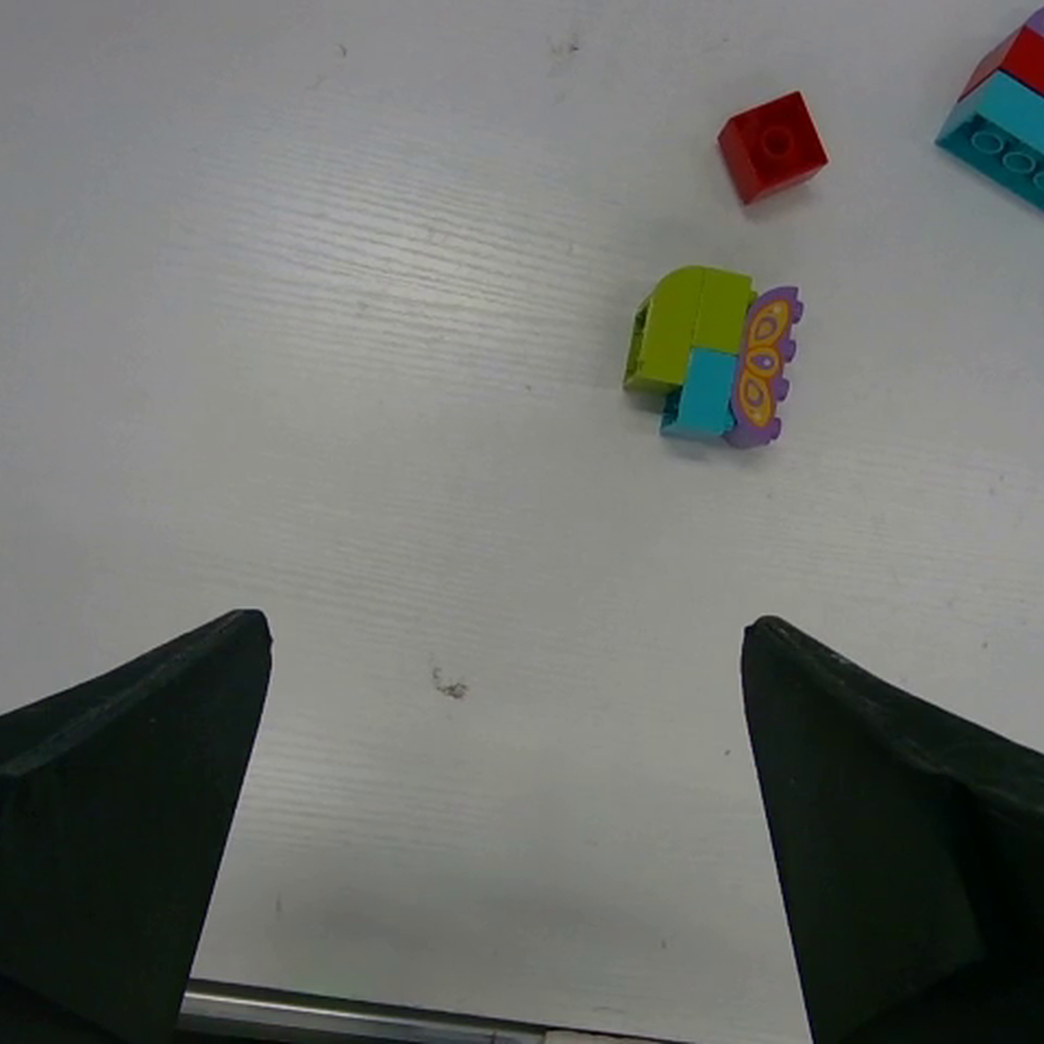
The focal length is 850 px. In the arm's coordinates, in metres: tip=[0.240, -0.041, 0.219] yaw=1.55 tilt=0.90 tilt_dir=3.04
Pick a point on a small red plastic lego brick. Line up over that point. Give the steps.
Small red plastic lego brick: at (768, 142)
Where the gripper would land: (469, 583)
Offset right in the image ≈ 0.118 m
Offset up in the image ≈ 0.179 m
Image right, in the arm's axes = (cos(yaw), sin(yaw)) = (cos(1.55), sin(1.55)) = (0.021, 1.000)
Image up, in the arm's axes = (-sin(yaw), cos(yaw)) = (-1.000, 0.021)
Move = offset right × image right + offset up × image up = 0.118 × (0.021, 1.000) + 0.179 × (-1.000, 0.021) = (-0.177, 0.122) m
New position = tip + move = (0.240, -0.041) + (-0.177, 0.122) = (0.063, 0.081) m
Length of the move = √((-0.177)² + 0.122²) = 0.215 m
Already lined up (within 0.02 m)? 0.215 ≥ 0.02, so no
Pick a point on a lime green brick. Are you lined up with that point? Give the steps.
Lime green brick: at (725, 294)
Where the gripper would land: (469, 583)
Offset right in the image ≈ 0.097 m
Offset up in the image ≈ 0.113 m
Image right, in the arm's axes = (cos(yaw), sin(yaw)) = (cos(1.55), sin(1.55)) = (0.021, 1.000)
Image up, in the arm's axes = (-sin(yaw), cos(yaw)) = (-1.000, 0.021)
Move = offset right × image right + offset up × image up = 0.097 × (0.021, 1.000) + 0.113 × (-1.000, 0.021) = (-0.111, 0.099) m
New position = tip + move = (0.240, -0.041) + (-0.111, 0.099) = (0.129, 0.058) m
Length of the move = √((-0.111)² + 0.099²) = 0.149 m
Lined up (within 0.02 m)? 0.149 ≥ 0.02, so no
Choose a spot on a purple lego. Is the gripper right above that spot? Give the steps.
Purple lego: at (760, 381)
Where the gripper would land: (469, 583)
Offset right in the image ≈ 0.111 m
Offset up in the image ≈ 0.080 m
Image right, in the arm's axes = (cos(yaw), sin(yaw)) = (cos(1.55), sin(1.55)) = (0.021, 1.000)
Image up, in the arm's axes = (-sin(yaw), cos(yaw)) = (-1.000, 0.021)
Move = offset right × image right + offset up × image up = 0.111 × (0.021, 1.000) + 0.080 × (-1.000, 0.021) = (-0.078, 0.113) m
New position = tip + move = (0.240, -0.041) + (-0.078, 0.113) = (0.162, 0.072) m
Length of the move = √((-0.078)² + 0.113²) = 0.137 m
Lined up (within 0.02 m)? 0.137 ≥ 0.02, so no
